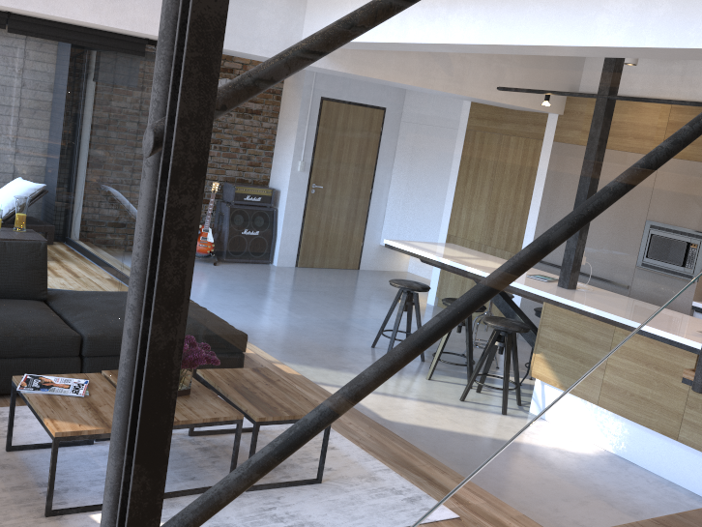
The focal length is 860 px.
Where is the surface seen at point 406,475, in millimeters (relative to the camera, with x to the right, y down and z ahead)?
(52, 198, 805)

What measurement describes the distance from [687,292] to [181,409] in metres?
7.20

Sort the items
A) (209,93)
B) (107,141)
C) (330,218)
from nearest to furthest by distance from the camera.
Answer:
1. (209,93)
2. (330,218)
3. (107,141)

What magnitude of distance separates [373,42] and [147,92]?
6.23 m

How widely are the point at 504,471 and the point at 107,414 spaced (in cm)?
259

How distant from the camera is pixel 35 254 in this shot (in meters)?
5.01

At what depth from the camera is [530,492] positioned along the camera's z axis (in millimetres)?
4862

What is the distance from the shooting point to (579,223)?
864 millimetres

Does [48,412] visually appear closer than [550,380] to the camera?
No

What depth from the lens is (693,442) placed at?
522 cm

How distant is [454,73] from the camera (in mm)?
730

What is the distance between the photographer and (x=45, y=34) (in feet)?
19.4

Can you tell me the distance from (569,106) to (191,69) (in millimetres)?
389

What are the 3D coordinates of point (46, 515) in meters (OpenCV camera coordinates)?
(-1.17, 0.97, 3.25)

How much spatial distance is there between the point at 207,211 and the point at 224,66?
0.34 ft

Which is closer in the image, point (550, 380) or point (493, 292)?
point (493, 292)

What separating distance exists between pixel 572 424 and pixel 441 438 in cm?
550

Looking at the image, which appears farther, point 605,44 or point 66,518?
point 66,518

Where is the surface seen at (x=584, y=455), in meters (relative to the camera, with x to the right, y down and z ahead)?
(1.51, 1.25, 5.62)

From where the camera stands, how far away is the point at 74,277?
6694mm

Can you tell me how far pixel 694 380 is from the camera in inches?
45.0

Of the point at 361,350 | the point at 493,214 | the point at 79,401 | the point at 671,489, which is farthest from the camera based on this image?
the point at 671,489

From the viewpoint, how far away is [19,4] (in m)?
5.33
